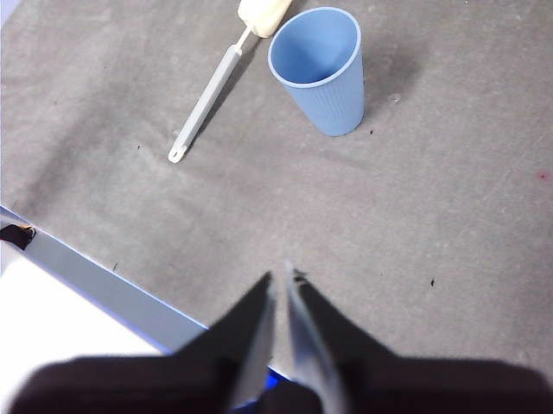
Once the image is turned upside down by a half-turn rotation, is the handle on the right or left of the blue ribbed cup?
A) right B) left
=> A
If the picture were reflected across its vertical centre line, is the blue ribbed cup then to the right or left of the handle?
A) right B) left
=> B
